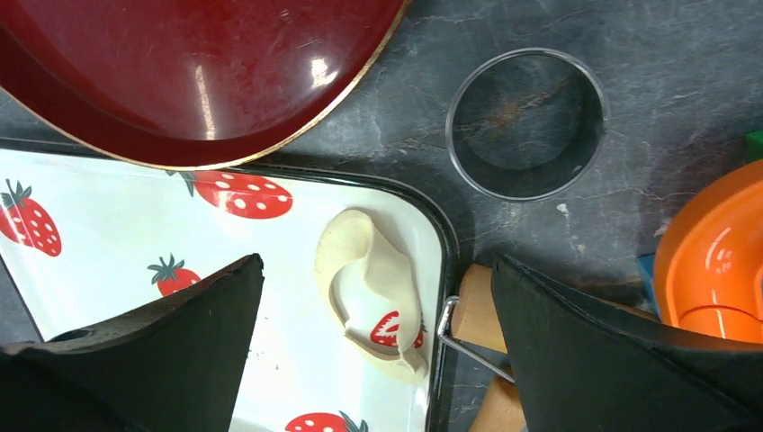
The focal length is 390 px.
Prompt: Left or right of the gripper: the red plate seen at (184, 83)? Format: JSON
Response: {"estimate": "left"}

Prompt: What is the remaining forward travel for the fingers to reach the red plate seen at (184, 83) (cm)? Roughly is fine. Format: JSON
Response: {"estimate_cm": 11}

